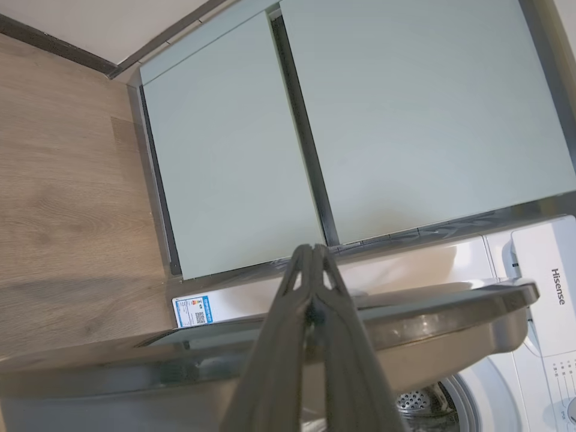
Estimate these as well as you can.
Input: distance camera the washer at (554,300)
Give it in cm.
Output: 38.8cm
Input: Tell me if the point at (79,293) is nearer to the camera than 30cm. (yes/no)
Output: No
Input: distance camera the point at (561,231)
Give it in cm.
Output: 38.2cm
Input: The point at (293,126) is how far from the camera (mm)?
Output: 553mm
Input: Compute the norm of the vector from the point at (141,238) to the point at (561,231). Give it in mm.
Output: 860mm
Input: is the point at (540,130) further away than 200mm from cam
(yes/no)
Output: Yes
